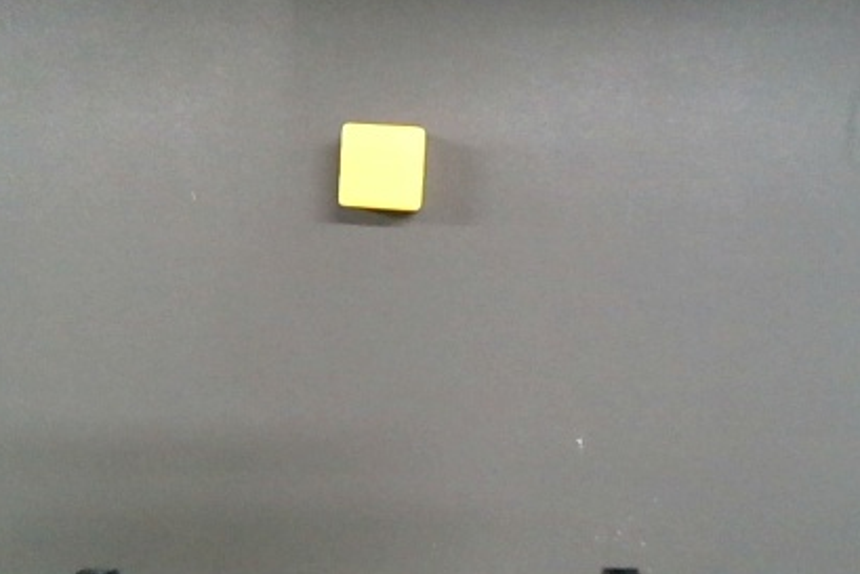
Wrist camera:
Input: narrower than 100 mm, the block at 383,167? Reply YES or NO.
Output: YES
